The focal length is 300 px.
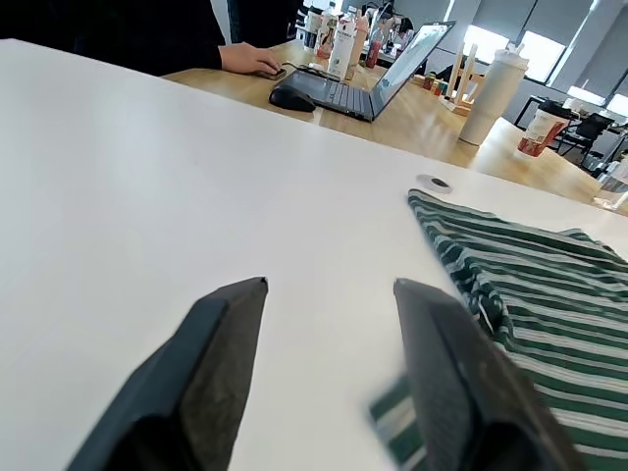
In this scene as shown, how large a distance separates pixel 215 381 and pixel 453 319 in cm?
5.5

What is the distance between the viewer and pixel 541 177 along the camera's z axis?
608 mm

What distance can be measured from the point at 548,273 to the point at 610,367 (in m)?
0.102

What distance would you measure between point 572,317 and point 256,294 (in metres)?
0.288

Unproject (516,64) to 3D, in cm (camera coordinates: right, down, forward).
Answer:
(40.1, -39.2, 60.8)

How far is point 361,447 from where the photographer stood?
0.143 meters

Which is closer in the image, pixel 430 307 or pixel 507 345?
pixel 430 307

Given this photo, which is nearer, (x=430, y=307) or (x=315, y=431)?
(x=430, y=307)

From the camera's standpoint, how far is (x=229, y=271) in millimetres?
201

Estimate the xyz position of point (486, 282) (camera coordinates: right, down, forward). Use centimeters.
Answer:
(13.6, 2.2, 24.5)

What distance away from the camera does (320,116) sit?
0.577 m

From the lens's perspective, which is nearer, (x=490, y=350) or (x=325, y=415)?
(x=490, y=350)

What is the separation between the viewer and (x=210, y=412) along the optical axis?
6.0 centimetres

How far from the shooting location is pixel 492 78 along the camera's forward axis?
64.6 centimetres

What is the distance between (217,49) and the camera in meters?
0.649

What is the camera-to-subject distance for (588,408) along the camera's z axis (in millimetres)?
188

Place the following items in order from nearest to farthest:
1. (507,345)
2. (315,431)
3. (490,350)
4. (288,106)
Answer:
(490,350) < (315,431) < (507,345) < (288,106)

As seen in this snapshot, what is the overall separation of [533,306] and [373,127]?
47.1 centimetres

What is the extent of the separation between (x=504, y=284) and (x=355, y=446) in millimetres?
202

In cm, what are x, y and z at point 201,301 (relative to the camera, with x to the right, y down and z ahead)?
(-3.0, 1.2, 7.4)

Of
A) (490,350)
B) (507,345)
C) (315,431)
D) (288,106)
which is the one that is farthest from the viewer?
(288,106)

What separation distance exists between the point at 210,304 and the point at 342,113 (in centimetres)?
63.8

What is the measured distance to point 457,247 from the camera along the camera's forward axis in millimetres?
278
